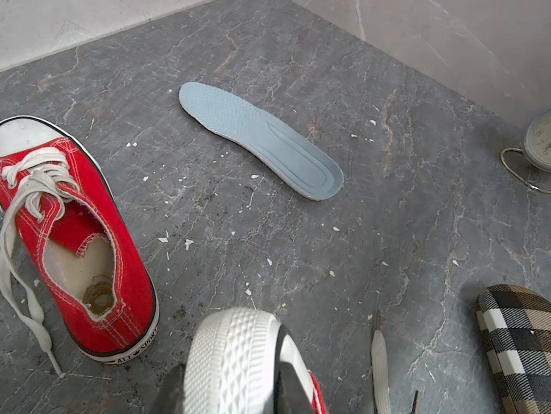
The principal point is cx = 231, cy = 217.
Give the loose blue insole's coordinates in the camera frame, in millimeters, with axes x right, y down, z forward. 34, -80, 387
